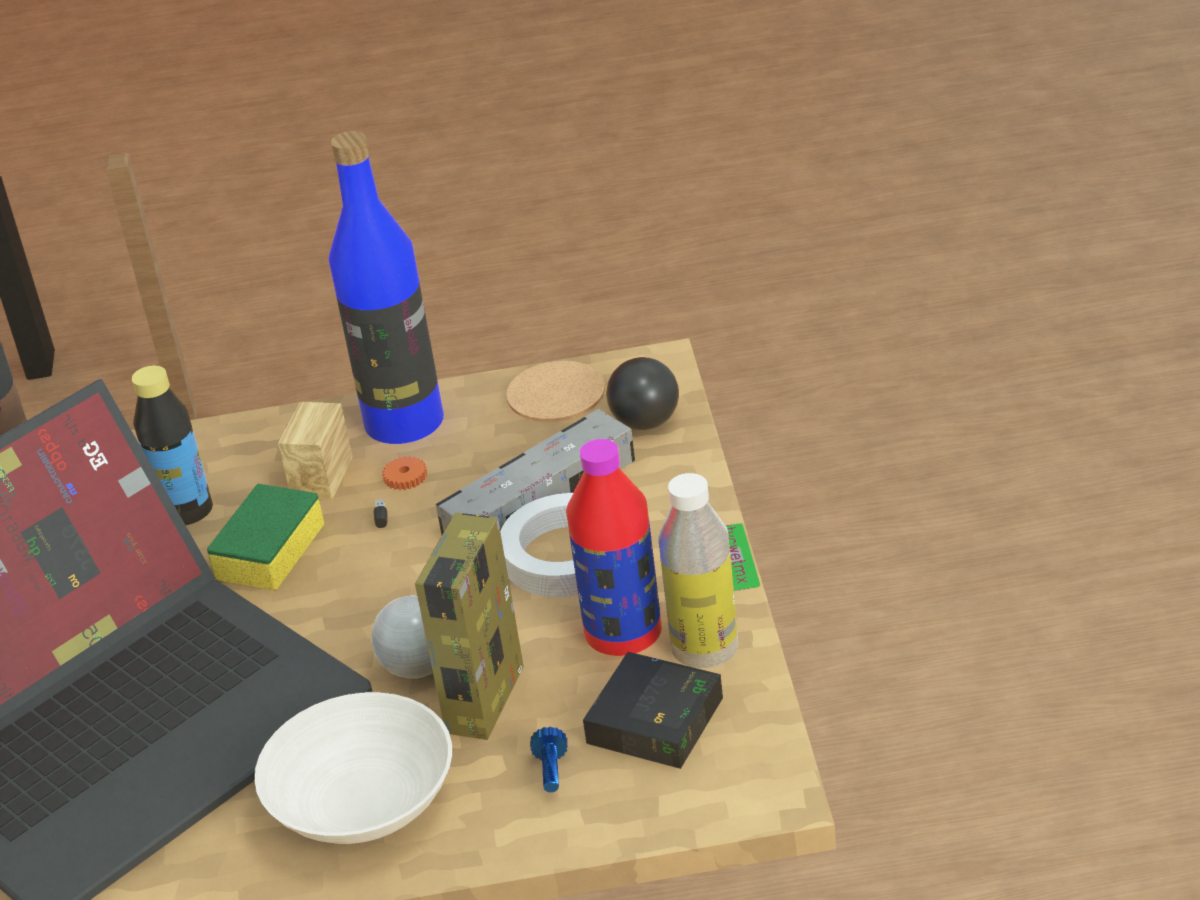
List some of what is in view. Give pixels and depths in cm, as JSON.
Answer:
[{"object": "ball", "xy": [642, 393], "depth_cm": 199.4}]

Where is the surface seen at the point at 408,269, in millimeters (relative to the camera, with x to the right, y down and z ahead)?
(-170, -160, 1971)

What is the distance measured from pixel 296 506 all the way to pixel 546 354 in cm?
152.3

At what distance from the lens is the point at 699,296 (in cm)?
352.6

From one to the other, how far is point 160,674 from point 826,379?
1.671 m

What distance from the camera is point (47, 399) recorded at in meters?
3.490

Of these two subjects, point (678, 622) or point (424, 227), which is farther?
point (424, 227)

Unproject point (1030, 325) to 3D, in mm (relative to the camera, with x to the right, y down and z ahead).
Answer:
(653, -189, 3365)

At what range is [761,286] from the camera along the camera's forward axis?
3530 millimetres

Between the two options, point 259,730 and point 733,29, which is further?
point 733,29

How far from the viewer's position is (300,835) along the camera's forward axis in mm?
1676

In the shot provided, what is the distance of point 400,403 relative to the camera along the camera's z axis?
80.09 inches

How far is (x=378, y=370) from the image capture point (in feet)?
6.602

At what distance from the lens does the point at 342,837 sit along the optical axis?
1.615 m

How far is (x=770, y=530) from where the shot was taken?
3.043 m

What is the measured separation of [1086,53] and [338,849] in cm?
279.4

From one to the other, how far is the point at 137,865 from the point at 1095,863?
125.0 cm

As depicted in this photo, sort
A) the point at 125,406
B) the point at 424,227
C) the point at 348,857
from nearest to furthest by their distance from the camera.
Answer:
the point at 348,857 → the point at 125,406 → the point at 424,227
